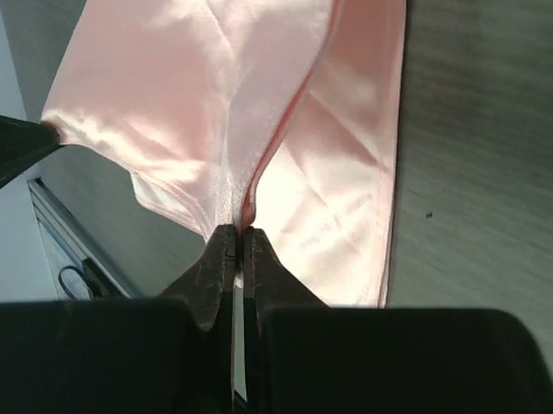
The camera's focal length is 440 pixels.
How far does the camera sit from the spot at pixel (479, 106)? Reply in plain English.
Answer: 6.0 inches, roughly.
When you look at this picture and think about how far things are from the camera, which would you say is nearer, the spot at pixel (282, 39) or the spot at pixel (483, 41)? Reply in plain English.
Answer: The spot at pixel (483, 41), it seems.
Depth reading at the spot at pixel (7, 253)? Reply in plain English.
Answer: Its depth is about 28.3 inches.
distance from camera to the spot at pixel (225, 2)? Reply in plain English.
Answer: Approximately 7.8 inches.
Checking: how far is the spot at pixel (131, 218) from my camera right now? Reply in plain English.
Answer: Roughly 16.7 inches from the viewpoint.
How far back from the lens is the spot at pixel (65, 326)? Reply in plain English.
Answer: 1.3 inches.
